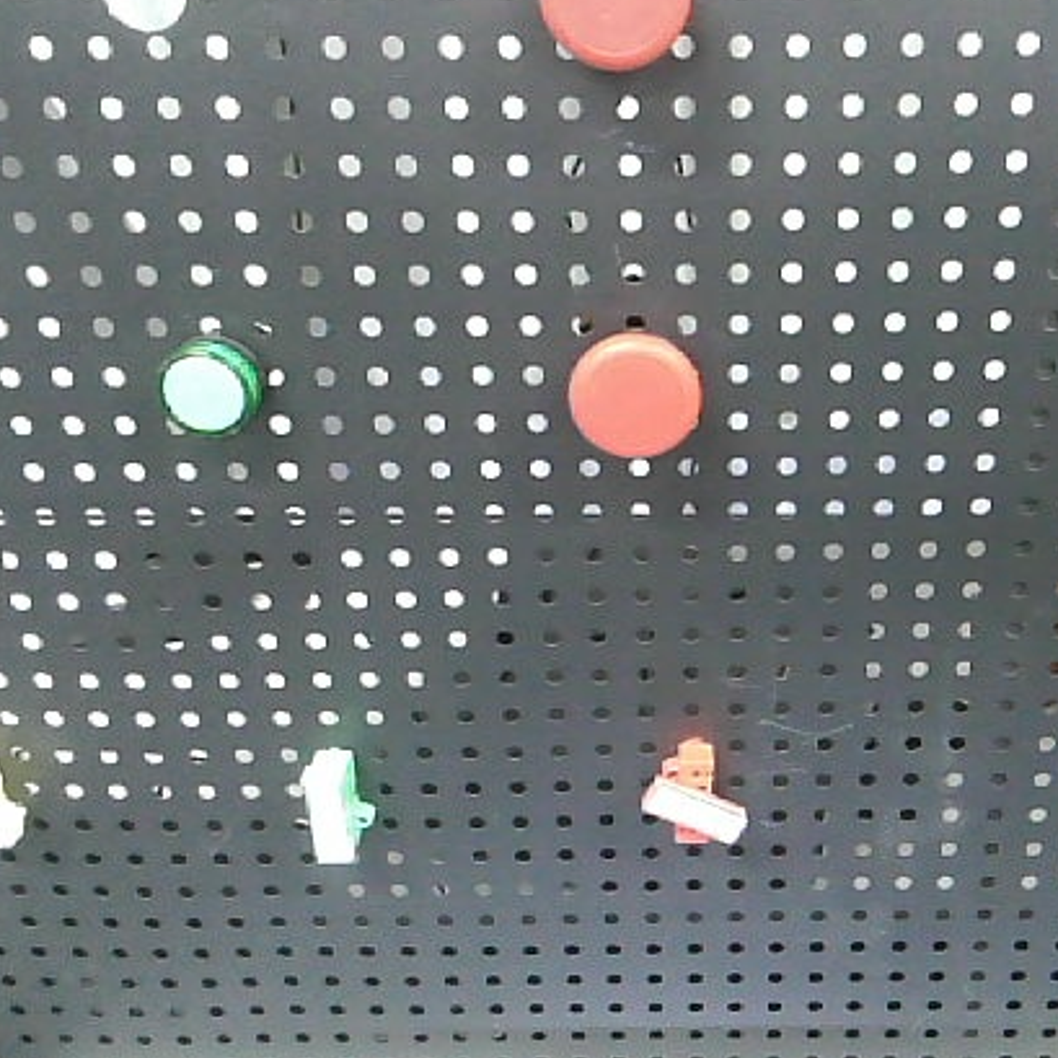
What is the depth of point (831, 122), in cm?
36.0
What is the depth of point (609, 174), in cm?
36.4
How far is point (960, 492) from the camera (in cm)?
40.9
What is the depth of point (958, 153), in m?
0.363
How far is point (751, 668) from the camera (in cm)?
43.9
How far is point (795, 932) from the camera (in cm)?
49.3
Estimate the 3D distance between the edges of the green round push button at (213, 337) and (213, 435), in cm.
2.9
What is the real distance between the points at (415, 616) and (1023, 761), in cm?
22.1
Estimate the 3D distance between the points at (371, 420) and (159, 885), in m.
0.215
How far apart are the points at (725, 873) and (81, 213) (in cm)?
31.0
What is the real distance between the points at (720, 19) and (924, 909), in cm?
32.7
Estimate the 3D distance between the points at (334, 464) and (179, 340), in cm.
5.8
